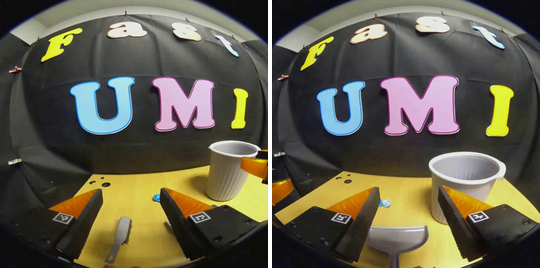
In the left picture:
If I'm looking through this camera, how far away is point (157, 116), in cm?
60.7 centimeters.

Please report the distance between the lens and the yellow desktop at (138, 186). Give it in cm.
Approximately 60.3 centimeters.

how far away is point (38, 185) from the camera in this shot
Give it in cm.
It's roughly 51.8 centimeters from the lens.

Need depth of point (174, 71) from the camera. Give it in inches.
21.1 inches, roughly.

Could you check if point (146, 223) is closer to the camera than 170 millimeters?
No.

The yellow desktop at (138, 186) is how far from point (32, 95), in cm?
Roughly 92.7 centimeters in a straight line.

